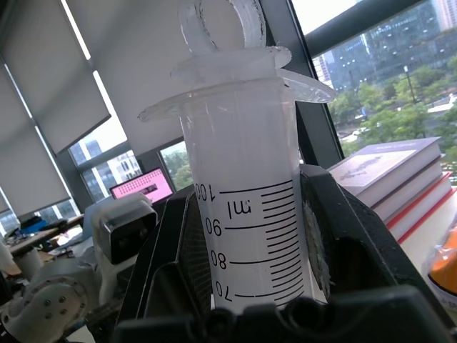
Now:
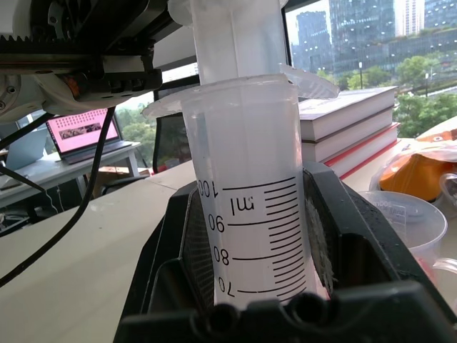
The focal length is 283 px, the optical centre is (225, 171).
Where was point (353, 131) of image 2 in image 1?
[399, 195]
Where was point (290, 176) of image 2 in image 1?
moved
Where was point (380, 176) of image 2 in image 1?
[432, 260]
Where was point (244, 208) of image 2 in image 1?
moved
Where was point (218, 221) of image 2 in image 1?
moved
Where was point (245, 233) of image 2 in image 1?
moved
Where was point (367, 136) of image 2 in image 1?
[416, 195]
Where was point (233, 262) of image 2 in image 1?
moved
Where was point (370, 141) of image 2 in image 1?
[420, 199]
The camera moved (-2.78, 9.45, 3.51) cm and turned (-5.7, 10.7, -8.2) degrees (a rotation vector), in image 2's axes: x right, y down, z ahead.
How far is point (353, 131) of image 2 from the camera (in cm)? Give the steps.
Same point in image 1: (399, 195)
Lens distortion: small
Without the rotation = (399, 195) rotated by (5.7, -10.7, 8.2) degrees = (330, 185)
Parallax in y = 185 − 131 = 54 px
Pixels from centre = 185 − 171 = 14 px
Depth = (focal length × move down − pixels from centre × move ahead) / parallax = (283 × 9.45 − 14 × 3.51) / 54 = (2674.35 − 49.14) / 54 = 2625.21 / 54 = 48.6 cm
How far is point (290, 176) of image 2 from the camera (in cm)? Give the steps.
Same point in image 1: it moved, so can't triangulate
Estimated depth ≈ 8.3 cm
